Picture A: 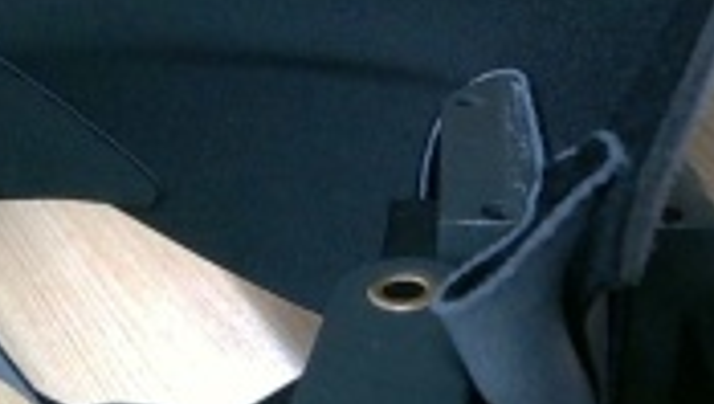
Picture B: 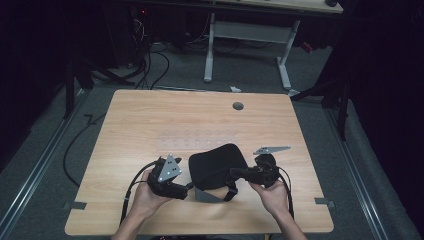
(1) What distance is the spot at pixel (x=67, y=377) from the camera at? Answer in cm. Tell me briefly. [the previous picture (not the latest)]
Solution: Roughly 28.1 centimetres.
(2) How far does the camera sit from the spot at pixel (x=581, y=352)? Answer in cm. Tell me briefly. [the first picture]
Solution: 7.2 centimetres or so.
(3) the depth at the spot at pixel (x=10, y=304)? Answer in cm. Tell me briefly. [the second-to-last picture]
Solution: Close to 30.6 centimetres.
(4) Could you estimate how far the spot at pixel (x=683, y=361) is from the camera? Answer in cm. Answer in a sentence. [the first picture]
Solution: It's 7.8 centimetres away.
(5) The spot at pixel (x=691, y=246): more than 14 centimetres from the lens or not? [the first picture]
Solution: Nope.
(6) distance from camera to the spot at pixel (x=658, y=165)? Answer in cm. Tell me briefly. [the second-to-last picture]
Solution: Somewhere near 7.3 centimetres.
